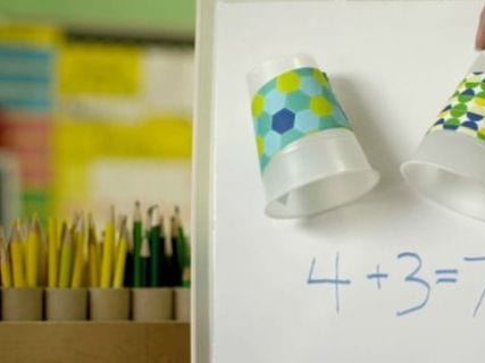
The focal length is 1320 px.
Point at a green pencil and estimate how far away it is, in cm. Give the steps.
Pixel: (155, 247)
Edge pixels: (155, 205), (156, 286)
Span in pixels = √((156 − 155)² + (286 − 205)²) = 81 px
Physical span ≈ 7.4 cm
Distance from the camera = focal length × physical span / span in pixels = 1320 × 7.4 / 81 = 120.6 cm
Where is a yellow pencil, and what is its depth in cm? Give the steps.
Pixel: (108, 251)
Edge pixels: (105, 287), (111, 207)
Span in pixels = √((111 − 105)² + (287 − 207)²) = 80 px
Physical span ≈ 7.3 cm
Distance from the camera = focal length × physical span / span in pixels = 1320 × 7.3 / 80 = 120.5 cm
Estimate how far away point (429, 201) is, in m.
0.993
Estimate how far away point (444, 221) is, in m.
0.988
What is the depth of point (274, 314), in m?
0.979
